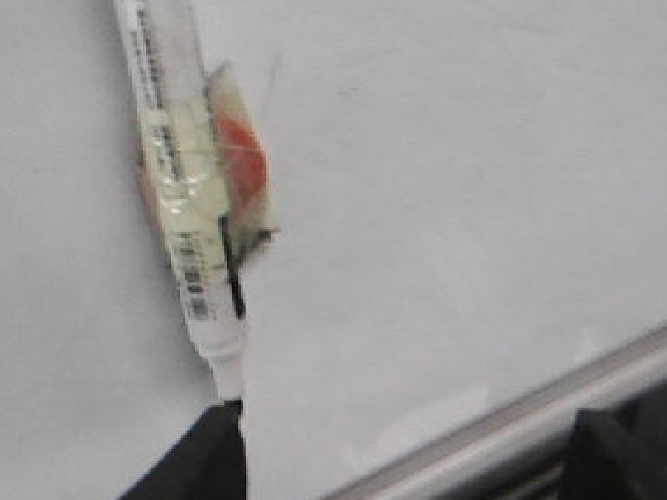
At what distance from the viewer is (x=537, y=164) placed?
0.248 m

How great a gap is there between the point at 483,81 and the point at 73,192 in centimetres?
11.0

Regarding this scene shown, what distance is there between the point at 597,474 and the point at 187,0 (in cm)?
13.3

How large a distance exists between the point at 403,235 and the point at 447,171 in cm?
2.2

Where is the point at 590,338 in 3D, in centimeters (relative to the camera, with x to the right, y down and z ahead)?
(8.3, 2.9, 27.7)

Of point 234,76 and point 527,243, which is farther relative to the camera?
point 527,243

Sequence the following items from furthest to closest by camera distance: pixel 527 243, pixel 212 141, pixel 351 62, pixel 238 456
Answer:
pixel 527 243, pixel 351 62, pixel 212 141, pixel 238 456

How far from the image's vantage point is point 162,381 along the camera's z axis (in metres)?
0.238

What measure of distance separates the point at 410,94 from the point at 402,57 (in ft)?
0.033

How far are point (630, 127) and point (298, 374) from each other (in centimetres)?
12.2

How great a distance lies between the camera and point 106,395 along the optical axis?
234 mm

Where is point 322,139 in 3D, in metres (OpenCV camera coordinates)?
(-0.003, -0.029, 0.227)

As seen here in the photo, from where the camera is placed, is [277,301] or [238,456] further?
[277,301]

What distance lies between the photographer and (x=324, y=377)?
253 millimetres

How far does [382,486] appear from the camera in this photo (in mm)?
272

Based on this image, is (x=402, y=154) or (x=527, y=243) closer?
(x=402, y=154)

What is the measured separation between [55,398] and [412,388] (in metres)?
0.100

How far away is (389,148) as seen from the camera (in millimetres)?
233

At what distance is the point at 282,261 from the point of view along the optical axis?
0.775 ft

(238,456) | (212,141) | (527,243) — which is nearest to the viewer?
(238,456)

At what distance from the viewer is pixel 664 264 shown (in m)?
0.275

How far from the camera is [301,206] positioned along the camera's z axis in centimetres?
23.2

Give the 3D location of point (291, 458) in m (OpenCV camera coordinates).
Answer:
(-0.012, 0.061, 0.260)
